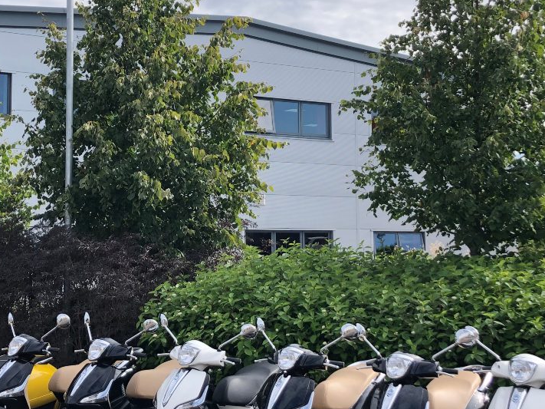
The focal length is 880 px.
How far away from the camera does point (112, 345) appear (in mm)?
6703

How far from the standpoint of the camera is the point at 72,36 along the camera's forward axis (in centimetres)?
1167

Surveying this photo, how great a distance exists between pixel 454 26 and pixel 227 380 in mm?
5520

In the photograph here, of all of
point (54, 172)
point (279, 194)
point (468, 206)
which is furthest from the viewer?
point (279, 194)

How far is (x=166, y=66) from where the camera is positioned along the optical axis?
11.5m

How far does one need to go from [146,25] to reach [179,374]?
6.84 metres

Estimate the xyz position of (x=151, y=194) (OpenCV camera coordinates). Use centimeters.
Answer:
(-146, -12, 1054)

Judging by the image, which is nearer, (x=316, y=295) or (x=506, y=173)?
(x=316, y=295)

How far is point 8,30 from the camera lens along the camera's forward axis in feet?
65.4

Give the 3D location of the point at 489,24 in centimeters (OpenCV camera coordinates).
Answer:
(236, -196, 969)

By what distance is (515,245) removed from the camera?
388 inches

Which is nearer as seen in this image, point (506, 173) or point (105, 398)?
point (105, 398)

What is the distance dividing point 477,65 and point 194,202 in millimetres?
3859

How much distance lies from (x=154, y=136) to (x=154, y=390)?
187 inches

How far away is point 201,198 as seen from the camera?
36.9 ft

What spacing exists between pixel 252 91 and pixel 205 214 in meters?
2.03

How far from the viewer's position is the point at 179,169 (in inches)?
434

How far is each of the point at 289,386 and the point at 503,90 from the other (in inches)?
195

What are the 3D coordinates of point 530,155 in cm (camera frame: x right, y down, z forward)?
(271, -53, 950)

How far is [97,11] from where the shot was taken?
12036 millimetres

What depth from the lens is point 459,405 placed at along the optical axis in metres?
5.52

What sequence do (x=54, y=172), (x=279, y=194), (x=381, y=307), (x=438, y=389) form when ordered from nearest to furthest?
(x=438, y=389), (x=381, y=307), (x=54, y=172), (x=279, y=194)
